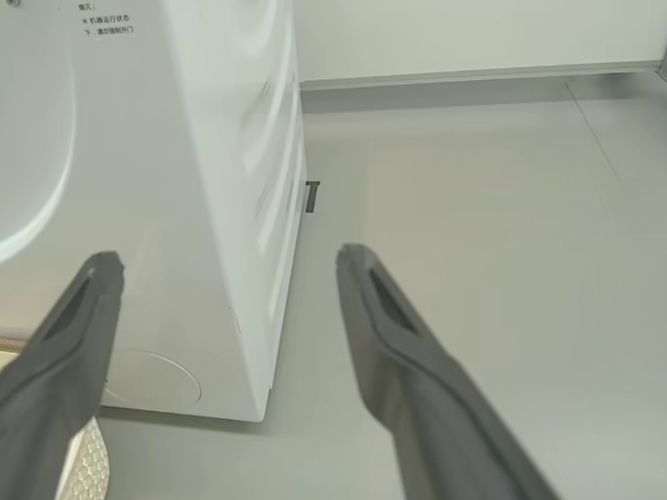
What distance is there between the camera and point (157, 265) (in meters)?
0.391

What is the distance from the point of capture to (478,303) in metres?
0.669

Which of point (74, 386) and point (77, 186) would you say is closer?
point (74, 386)

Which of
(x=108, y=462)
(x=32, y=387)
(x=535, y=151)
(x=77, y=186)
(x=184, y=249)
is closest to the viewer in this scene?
(x=32, y=387)

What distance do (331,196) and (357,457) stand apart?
0.394 m

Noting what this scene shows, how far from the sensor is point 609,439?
552 mm

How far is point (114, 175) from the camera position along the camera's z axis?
0.334 meters

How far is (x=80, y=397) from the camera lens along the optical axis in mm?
78

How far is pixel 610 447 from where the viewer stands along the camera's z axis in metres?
0.546

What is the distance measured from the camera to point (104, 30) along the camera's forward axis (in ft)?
0.869

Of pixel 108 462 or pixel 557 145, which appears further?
pixel 557 145

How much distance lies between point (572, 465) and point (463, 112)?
0.603 m

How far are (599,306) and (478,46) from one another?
43.2 centimetres

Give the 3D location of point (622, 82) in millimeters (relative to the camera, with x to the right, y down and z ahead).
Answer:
(495, -292, 994)

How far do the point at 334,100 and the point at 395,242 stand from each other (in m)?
0.395

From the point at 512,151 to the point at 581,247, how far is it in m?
0.210

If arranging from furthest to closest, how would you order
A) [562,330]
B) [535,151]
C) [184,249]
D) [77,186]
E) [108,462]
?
[535,151] → [562,330] → [108,462] → [184,249] → [77,186]

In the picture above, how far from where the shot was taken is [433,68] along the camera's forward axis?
88.1cm

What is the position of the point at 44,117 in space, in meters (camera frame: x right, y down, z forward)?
(-0.192, -0.088, 0.326)

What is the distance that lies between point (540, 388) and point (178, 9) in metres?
0.503

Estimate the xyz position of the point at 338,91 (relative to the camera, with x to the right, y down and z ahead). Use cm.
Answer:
(1.1, -30.8, 103.6)

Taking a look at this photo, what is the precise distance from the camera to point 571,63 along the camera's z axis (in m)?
0.890

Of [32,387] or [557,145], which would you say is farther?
[557,145]
